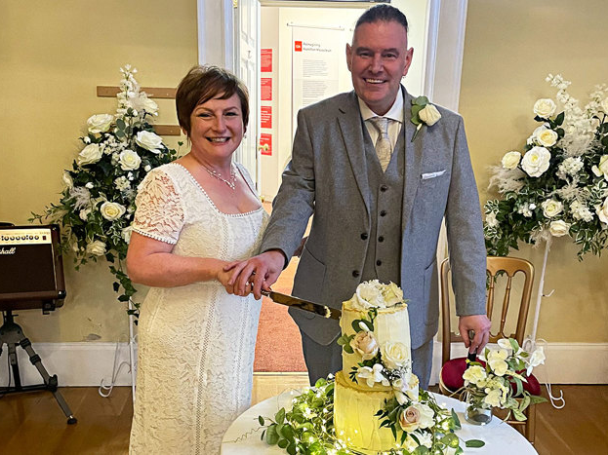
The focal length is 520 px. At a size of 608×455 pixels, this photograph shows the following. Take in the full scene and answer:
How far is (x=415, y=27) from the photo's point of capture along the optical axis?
9.84 feet

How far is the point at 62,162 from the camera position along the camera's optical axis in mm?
2687

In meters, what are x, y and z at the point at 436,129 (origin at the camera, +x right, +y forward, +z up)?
(0.39, 1.53, 0.29)

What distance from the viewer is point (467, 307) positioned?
152 centimetres

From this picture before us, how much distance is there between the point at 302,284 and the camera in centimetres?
166

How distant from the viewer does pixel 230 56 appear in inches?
106

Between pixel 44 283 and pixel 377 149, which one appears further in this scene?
pixel 44 283

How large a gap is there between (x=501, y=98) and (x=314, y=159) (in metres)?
1.64

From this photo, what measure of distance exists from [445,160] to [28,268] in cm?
201

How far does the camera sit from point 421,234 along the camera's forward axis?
1.54 meters

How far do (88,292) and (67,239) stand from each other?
0.34m

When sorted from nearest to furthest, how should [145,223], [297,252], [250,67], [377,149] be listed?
[145,223]
[377,149]
[297,252]
[250,67]

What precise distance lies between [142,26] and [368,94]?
1627 millimetres

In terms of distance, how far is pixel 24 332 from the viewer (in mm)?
2867

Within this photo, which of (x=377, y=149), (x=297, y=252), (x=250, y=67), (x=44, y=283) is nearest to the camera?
(x=377, y=149)

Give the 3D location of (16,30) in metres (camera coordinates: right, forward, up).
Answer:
(-1.42, 2.54, 0.98)

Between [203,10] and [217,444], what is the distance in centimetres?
206

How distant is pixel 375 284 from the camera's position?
111 cm

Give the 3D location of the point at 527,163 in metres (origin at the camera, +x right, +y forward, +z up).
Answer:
(1.09, 2.57, 0.31)

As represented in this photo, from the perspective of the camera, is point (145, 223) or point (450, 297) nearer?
point (145, 223)

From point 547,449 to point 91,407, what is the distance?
7.52ft

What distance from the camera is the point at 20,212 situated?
2731 mm

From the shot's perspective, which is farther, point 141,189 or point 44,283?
point 44,283
